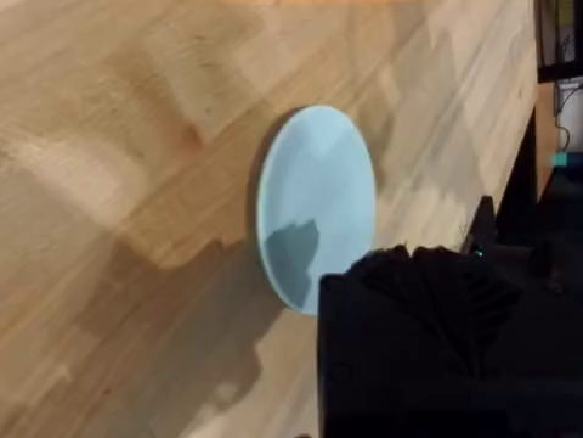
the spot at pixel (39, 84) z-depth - 0.134 metres
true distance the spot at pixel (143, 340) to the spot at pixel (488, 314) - 0.124 metres
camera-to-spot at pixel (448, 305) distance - 0.147 metres
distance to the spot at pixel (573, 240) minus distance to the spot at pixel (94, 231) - 0.274 metres
